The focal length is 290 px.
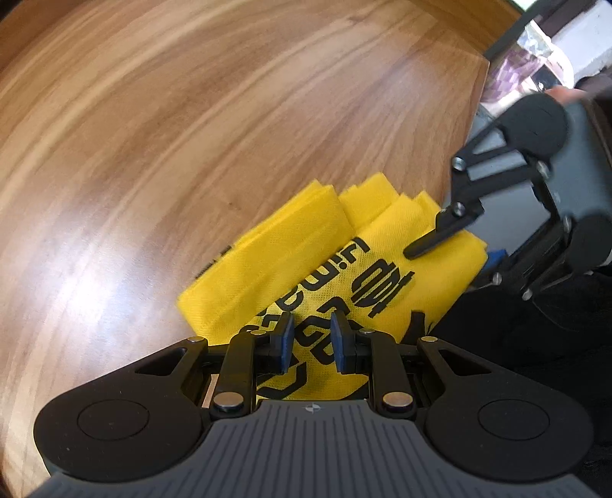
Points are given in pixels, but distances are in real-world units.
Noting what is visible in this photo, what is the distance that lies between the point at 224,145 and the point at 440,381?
0.20 m

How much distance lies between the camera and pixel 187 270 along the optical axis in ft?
0.56

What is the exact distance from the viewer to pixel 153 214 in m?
0.17

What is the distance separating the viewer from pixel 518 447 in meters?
0.04

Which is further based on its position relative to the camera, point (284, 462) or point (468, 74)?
point (468, 74)

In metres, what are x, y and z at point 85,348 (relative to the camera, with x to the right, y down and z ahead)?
(-0.158, 0.066, 0.138)

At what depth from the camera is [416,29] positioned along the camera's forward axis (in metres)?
0.30

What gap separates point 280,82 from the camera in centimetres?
21.9

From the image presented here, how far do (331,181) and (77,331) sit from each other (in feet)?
0.71

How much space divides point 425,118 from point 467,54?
23.0 centimetres

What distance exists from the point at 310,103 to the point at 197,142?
10.0 centimetres

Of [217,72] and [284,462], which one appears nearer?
[284,462]

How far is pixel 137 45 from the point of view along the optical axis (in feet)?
0.62

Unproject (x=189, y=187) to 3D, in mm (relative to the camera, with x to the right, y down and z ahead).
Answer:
(-89, -44, 181)

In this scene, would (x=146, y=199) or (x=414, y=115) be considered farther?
(x=414, y=115)

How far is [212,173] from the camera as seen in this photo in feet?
0.61

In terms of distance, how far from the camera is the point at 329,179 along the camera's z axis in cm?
20.9

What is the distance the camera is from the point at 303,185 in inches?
8.02

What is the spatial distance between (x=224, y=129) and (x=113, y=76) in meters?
0.14

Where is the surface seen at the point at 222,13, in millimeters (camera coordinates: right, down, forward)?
(-107, -265, 224)

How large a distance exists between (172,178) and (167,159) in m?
0.02

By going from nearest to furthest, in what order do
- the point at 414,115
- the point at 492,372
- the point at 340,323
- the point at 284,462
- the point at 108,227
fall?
the point at 284,462 → the point at 492,372 → the point at 340,323 → the point at 108,227 → the point at 414,115

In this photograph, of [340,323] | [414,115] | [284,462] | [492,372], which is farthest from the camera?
[414,115]
